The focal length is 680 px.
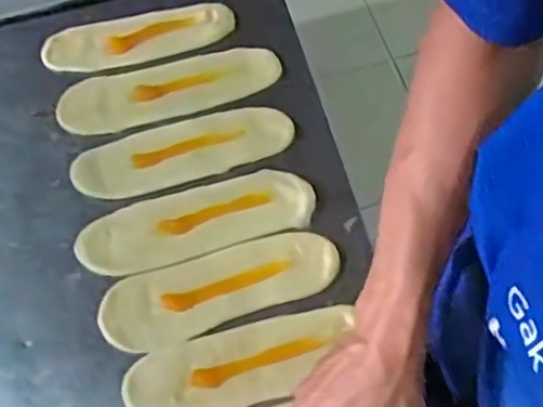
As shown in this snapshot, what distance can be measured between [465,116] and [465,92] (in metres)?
0.014

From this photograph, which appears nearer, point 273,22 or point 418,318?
point 418,318

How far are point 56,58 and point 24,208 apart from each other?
16.1cm

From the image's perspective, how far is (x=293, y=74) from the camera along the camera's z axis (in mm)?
678

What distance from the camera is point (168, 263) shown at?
59.6 centimetres

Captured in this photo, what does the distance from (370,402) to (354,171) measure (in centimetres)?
133.0

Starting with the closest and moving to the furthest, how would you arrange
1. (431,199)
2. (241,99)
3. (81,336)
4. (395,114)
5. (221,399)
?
1. (431,199)
2. (221,399)
3. (81,336)
4. (241,99)
5. (395,114)

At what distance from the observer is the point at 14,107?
699mm

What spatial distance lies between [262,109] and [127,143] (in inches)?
5.07

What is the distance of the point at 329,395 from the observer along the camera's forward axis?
425 mm

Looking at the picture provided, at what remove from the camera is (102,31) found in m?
0.720

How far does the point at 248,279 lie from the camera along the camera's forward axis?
57.6 cm

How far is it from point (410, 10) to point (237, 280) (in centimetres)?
150.1

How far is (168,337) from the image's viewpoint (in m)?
0.558

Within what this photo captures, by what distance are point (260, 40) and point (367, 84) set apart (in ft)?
3.718

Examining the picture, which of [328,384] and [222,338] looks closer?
[328,384]

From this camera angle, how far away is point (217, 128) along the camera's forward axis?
65.1cm

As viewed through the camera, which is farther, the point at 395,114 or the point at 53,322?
the point at 395,114

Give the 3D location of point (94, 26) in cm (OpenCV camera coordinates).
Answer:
(-17.4, -17.6, 72.3)

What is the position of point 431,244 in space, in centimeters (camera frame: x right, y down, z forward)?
(9.6, 2.4, 39.8)

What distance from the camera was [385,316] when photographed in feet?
1.343

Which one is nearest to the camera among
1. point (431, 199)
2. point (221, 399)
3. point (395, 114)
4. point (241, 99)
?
point (431, 199)

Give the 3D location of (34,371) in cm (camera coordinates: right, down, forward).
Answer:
(-18.9, 13.6, 56.6)
